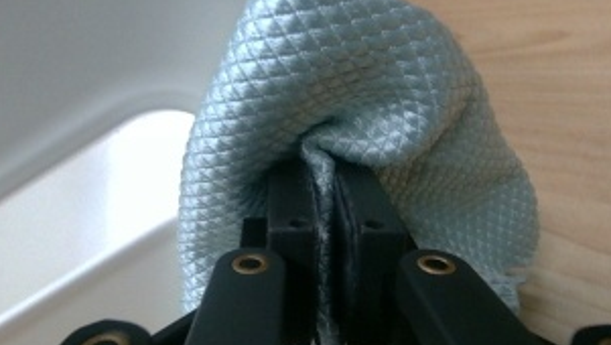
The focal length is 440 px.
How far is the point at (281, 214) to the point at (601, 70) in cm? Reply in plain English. Around 17.9 cm, point to point.
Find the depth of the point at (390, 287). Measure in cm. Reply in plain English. The camera is 7.9 cm from the point at (390, 287).
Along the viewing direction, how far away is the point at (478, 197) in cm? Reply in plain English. I'd say 12.1 cm.
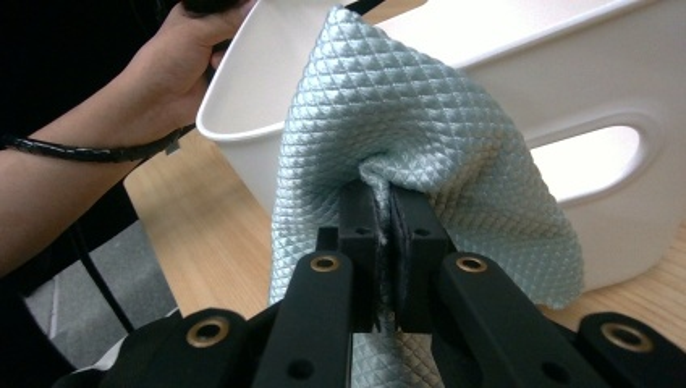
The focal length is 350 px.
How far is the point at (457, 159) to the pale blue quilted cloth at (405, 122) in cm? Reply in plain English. Around 1.6 cm, point to point.
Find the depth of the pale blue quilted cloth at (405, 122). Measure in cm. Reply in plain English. The camera is 8.9 cm from the pale blue quilted cloth at (405, 122).
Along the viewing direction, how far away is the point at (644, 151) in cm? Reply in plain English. I'd say 12.8 cm.
